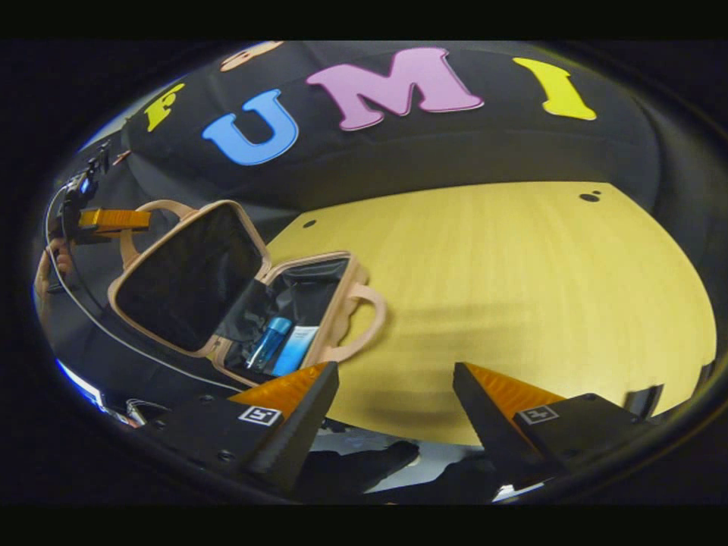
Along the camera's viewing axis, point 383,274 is 43 cm out.
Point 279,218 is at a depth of 86 cm.
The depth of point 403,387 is 25 cm.
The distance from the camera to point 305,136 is 56 cm.
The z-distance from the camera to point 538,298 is 25 cm.
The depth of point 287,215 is 88 cm.
